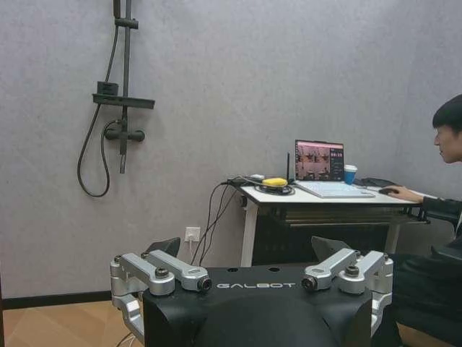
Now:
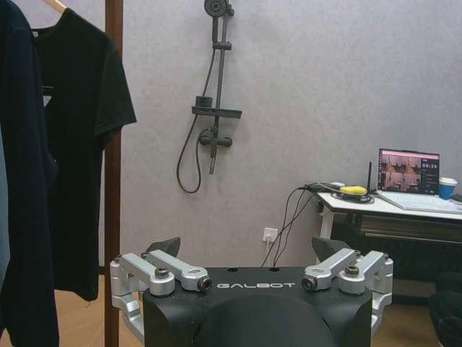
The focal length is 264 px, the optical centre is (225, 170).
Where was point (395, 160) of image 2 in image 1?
[308, 151]
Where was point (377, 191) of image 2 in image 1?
[295, 182]
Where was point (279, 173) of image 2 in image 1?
[198, 168]
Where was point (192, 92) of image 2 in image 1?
[91, 76]
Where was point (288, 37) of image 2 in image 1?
[201, 21]
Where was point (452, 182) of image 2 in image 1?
[353, 169]
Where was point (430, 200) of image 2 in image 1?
[339, 187]
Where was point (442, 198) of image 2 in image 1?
[347, 184]
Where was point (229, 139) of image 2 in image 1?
[141, 132]
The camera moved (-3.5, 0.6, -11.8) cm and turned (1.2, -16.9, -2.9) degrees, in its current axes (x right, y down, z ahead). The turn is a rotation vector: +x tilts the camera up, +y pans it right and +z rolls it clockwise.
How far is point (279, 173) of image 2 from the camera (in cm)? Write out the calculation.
Same point in image 1: (198, 168)
Lens distortion: small
With the camera's turn undone = (198, 168) rotated by (-1.2, 16.9, 2.9) degrees = (277, 174)
Shift in x = 277 − 279 = -2 px, too small to triangulate
Depth by eye ≈ 150.8 cm
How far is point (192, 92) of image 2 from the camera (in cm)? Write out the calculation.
Same point in image 1: (91, 76)
Lens distortion: small
With the camera's turn undone = (91, 76) rotated by (-1.2, 16.9, 2.9) degrees = (183, 86)
Shift in x = 183 − 192 = -9 px, too small to triangulate
Depth by eye ≈ 144.7 cm
